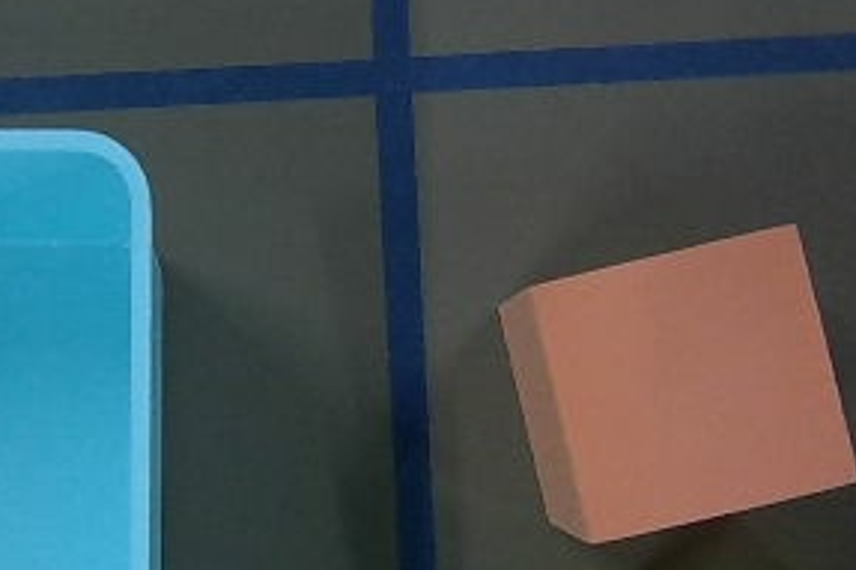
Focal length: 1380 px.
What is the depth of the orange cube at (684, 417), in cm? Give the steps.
True size ≈ 6.0 cm
Endpoints: (647, 261), (708, 516)
Size in pixels = √((708 - 647)² + (516 - 261)²) = 262 px
Depth = focal length · true size / size in pixels = 1380 · 6.0 / 262 = 31.6 cm
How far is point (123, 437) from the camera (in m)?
0.377
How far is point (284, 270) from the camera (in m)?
0.379
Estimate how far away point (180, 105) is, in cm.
38.2
